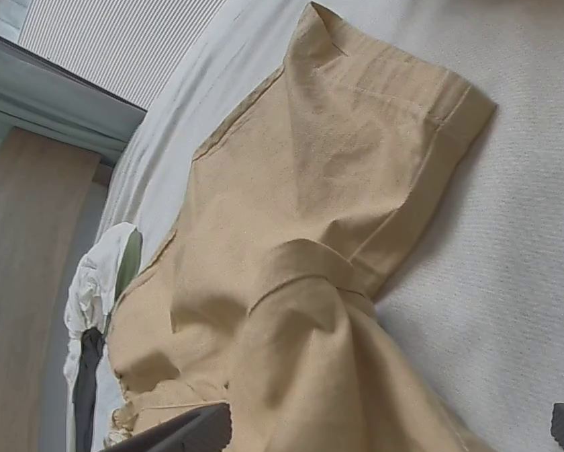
Say the depth of the point at x=326, y=388. Report lengths in cm.

9.7 cm

In this picture, how far from the camera is the point at x=228, y=75? Report lengths in cm.

47.3 cm

How far off is the point at x=85, y=77 from whoever took this picture? Report lengths in cm.

127.1 cm

Taking depth into account, what's the distance between the point at x=228, y=75 and the point at x=85, y=77? Report lengths in cm.

111.9 cm

